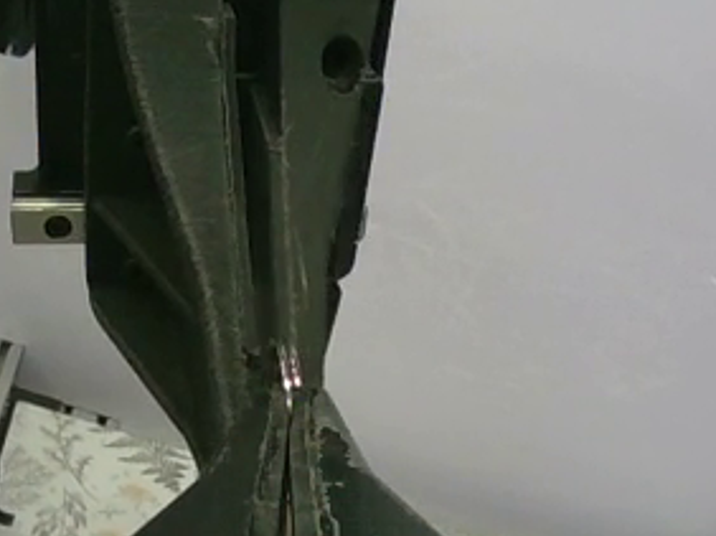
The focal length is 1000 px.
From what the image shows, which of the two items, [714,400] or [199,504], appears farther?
[714,400]

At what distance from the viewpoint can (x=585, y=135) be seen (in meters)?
0.805

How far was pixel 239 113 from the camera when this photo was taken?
17.5 cm

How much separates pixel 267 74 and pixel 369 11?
21mm

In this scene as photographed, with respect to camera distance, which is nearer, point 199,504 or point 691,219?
point 199,504

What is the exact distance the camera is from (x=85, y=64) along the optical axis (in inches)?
7.43

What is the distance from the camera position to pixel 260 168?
6.72 inches

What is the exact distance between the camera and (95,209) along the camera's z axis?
195mm

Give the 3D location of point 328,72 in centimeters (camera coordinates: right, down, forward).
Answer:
(-0.5, -3.5, 17.8)

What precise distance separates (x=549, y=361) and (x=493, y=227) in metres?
0.144

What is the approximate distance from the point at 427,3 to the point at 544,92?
118mm

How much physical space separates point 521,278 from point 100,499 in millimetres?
389

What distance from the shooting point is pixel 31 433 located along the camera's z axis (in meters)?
0.738

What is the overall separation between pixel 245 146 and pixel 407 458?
77.3 cm

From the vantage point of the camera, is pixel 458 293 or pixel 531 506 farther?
pixel 531 506

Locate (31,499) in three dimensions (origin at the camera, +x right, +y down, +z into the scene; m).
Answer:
(-0.226, 0.160, 0.674)

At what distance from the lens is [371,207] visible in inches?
31.82

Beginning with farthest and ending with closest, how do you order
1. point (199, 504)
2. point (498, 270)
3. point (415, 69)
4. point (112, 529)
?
point (498, 270)
point (415, 69)
point (112, 529)
point (199, 504)

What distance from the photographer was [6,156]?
29.19 inches

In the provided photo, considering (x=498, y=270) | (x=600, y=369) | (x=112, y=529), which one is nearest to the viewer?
(x=112, y=529)

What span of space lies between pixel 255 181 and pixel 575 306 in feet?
2.394

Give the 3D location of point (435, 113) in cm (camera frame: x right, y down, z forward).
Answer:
(5.9, -12.0, 78.1)

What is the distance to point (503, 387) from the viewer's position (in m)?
0.897
